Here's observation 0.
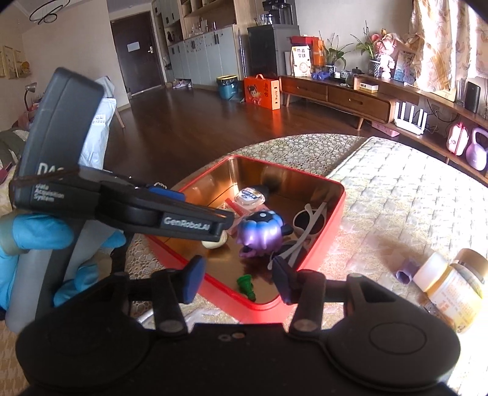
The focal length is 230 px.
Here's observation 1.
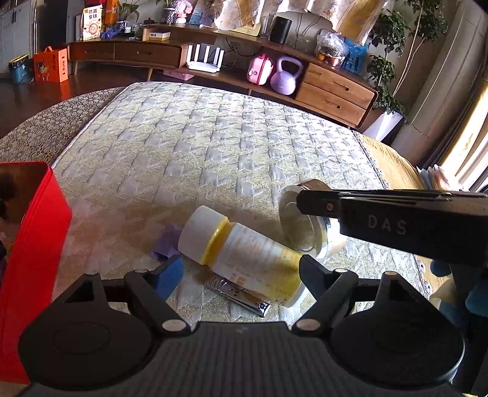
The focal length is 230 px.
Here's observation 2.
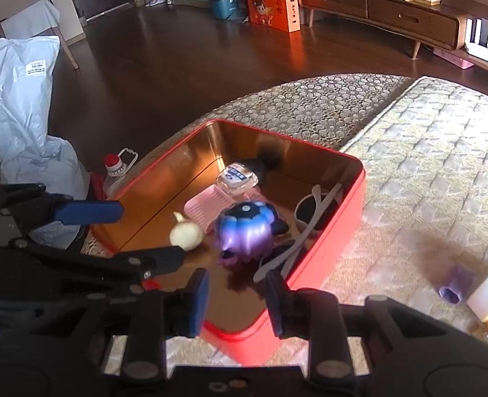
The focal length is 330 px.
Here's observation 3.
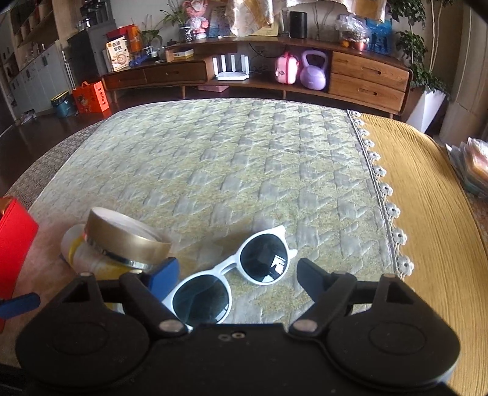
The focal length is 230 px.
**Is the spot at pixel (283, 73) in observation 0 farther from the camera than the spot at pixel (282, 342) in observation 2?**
Yes

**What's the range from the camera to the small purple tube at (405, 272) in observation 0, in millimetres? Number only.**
199

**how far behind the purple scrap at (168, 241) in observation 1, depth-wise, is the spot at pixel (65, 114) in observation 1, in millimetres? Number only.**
113

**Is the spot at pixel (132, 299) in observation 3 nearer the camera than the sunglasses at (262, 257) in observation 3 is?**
Yes

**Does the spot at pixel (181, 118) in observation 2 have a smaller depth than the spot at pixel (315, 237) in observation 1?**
No

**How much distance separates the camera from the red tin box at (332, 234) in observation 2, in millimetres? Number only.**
233

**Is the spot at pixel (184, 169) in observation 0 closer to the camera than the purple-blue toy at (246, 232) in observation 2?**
No

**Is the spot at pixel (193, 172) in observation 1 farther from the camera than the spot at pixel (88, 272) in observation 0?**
Yes

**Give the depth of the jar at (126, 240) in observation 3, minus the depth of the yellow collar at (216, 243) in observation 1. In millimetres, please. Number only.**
-25

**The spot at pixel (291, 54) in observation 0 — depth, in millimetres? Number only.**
1754

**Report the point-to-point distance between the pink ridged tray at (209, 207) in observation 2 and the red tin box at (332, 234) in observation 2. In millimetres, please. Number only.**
137

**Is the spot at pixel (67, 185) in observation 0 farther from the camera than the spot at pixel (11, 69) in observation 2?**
No

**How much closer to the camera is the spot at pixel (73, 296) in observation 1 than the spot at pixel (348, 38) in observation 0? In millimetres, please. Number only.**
1378

